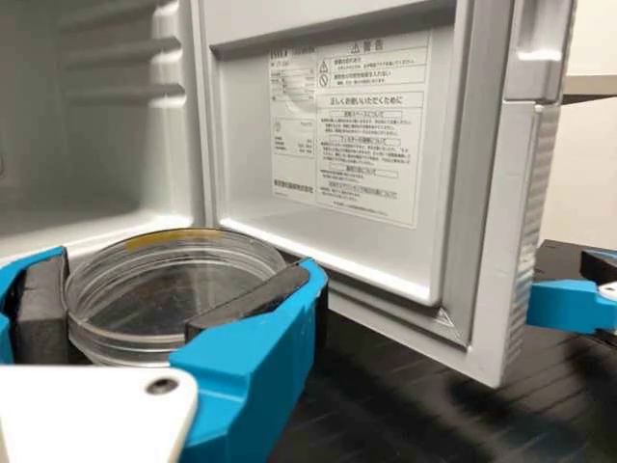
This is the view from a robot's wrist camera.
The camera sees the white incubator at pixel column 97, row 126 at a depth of 58.2 centimeters.
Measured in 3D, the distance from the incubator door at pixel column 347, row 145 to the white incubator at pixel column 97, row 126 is 42.0 centimeters.
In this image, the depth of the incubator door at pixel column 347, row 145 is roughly 30.5 centimeters.
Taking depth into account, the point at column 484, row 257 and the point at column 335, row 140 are 13.1 centimeters apart.
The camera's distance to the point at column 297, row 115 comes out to 33.8 centimeters.
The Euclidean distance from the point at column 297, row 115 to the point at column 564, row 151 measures 63.5 centimeters.
